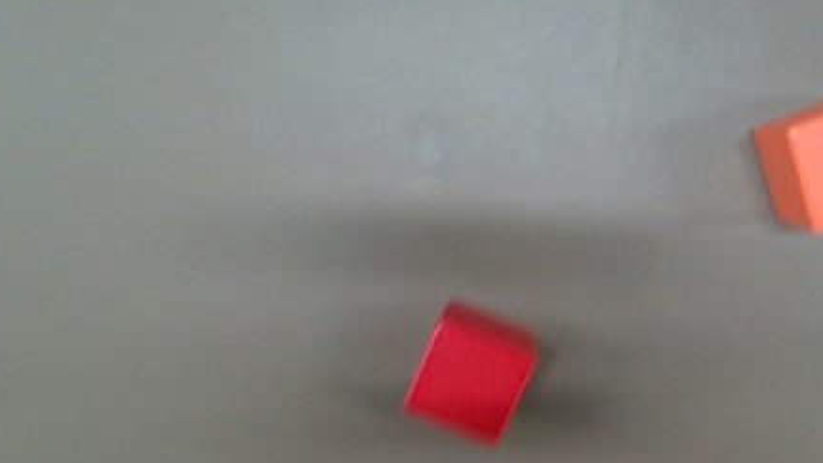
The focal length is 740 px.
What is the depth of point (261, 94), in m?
0.349
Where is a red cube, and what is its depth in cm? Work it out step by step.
Position in the image: (481, 359)
Endpoints: (426, 354), (521, 393)
Size in the image = sqrt((521 - 426)**2 + (393 - 354)**2) = 103 px
True size ~ 4.8 cm
Depth = focal length * true size / size in the image = 740 * 4.8 / 103 = 34.5 cm
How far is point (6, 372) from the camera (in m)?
0.388
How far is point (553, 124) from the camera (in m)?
0.352
